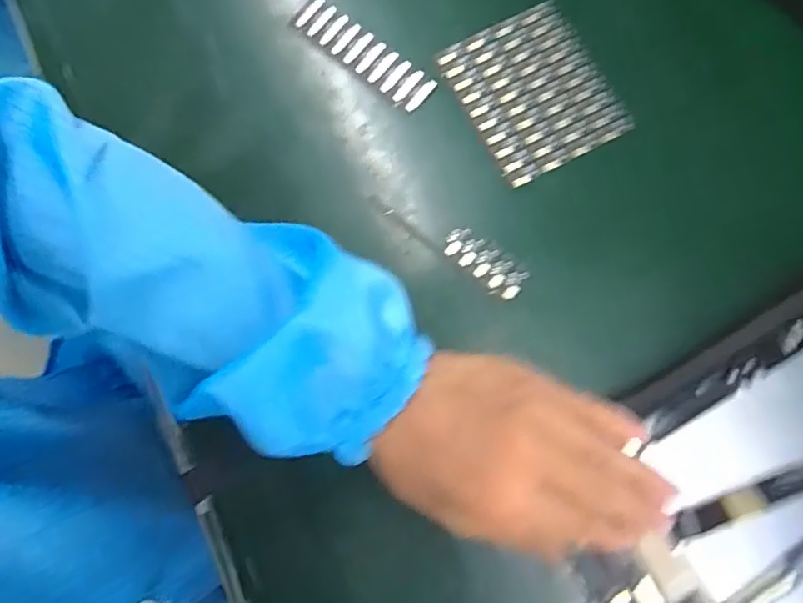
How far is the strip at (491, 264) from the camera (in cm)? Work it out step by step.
Edges: (448, 233), (520, 293)
Actual size ≈ 5.2 cm
Apparent size = √((520 − 448)² + (293 − 233)²) = 94 px
Focal length ≈ 560 px
Distance from the camera = focal length × actual size ÷ apparent size = 560 × 5.2 ÷ 94 = 31.0 cm
